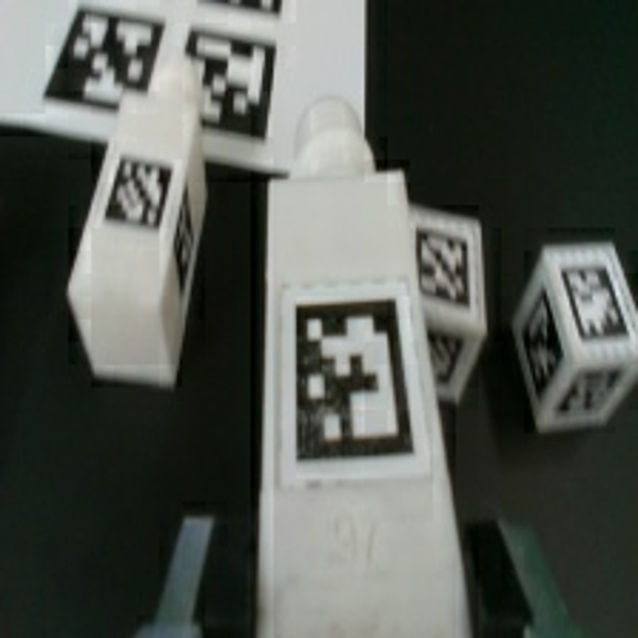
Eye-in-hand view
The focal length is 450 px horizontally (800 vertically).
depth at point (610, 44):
0.28 meters.
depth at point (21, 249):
0.19 meters.
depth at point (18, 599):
0.14 meters.
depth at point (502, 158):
0.23 meters.
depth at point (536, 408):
0.18 meters.
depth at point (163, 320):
0.15 meters.
